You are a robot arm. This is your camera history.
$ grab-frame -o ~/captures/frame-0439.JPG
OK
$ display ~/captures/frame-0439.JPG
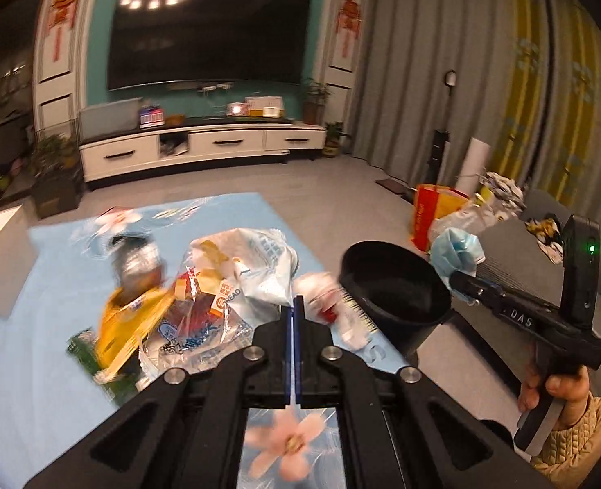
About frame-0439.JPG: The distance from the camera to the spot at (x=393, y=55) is 1.81 metres.
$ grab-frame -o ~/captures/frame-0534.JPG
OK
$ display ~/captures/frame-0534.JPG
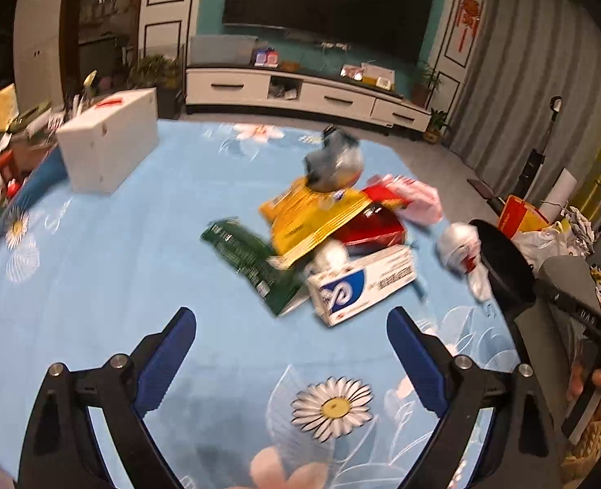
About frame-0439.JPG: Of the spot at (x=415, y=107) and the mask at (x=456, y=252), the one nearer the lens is the mask at (x=456, y=252).
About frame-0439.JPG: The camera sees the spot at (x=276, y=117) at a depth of 1.98 metres.
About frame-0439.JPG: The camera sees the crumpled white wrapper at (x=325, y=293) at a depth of 0.31 metres.
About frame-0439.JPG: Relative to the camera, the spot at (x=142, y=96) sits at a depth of 1.39 metres.
